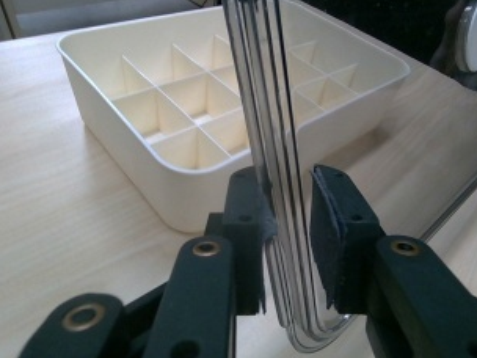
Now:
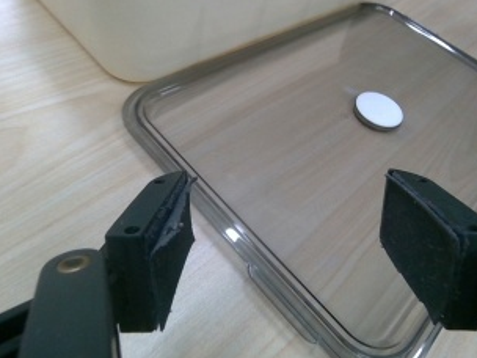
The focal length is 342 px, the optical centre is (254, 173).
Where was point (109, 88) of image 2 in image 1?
[168, 238]
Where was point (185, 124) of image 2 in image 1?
hidden
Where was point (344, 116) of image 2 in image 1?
hidden
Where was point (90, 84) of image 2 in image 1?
[153, 234]
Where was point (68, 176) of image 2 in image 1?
hidden
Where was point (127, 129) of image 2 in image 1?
hidden
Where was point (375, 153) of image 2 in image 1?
hidden
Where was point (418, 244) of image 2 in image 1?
on the gripper
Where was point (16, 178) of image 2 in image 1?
hidden
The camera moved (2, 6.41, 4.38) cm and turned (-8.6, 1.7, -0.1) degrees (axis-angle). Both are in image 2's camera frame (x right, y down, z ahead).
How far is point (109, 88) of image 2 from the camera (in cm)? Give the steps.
Match in image 1: (168, 238)
Lens distortion: small
With the camera's turn undone = (168, 238) rotated by (8.6, -1.7, 0.1) degrees = (159, 186)
Parallax in y = 186 - 88 = 98 px
Pixels from centre = 186 - 173 = 13 px
Depth = (focal length * move down - pixels from centre * move ahead) / parallax = (342 * 6.41 - 13 * 4.38) / 98 = (2192.22 - 56.94) / 98 = 2135.28 / 98 = 21.8 cm
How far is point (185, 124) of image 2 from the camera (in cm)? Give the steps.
Match in image 1: hidden, so can't triangulate
Depth by eye ≈ 21.1 cm
